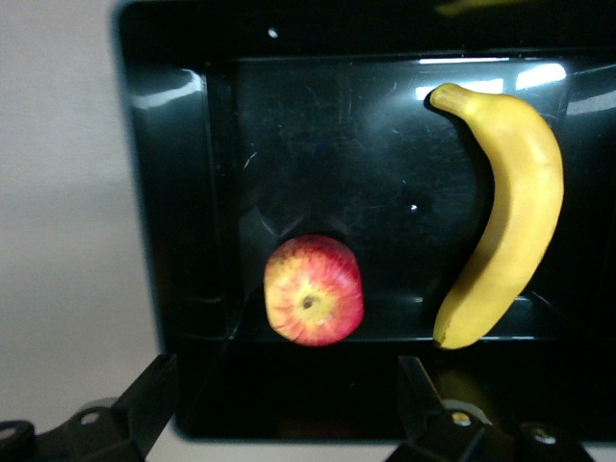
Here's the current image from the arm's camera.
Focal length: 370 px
Give the pixel coordinates of the apple.
<313, 291>
